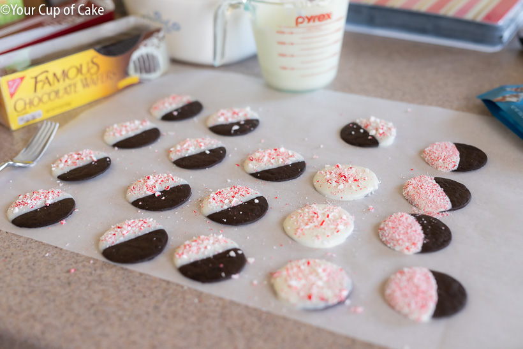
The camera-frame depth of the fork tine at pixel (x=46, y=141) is 71.3 centimetres.
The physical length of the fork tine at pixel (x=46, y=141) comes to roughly 4.5 centimetres.
